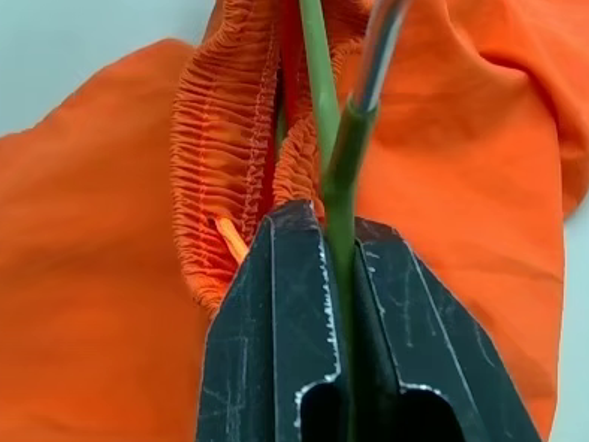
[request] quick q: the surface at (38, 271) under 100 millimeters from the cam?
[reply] nope
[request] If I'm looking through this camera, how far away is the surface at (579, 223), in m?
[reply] 0.244
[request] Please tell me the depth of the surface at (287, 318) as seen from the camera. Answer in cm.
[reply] 6.5
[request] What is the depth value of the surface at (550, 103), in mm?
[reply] 237
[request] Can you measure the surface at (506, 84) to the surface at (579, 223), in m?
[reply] 0.066
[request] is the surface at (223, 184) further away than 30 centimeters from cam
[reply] nope
